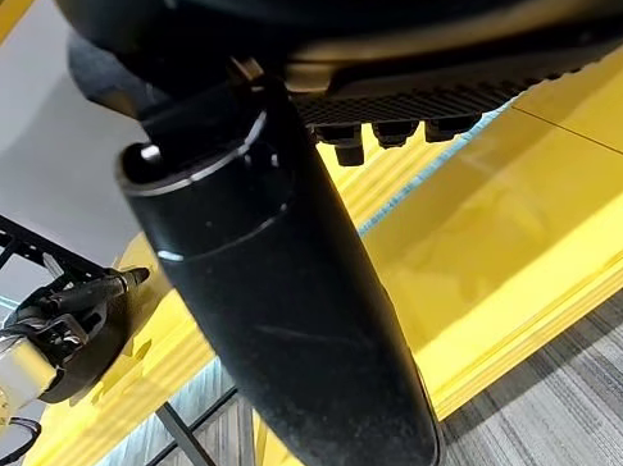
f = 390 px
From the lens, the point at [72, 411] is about 51.5 centimetres away.
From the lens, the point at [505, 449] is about 61.1 centimetres away.
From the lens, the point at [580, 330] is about 61.8 centimetres away.
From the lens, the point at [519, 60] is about 5.9 centimetres away.
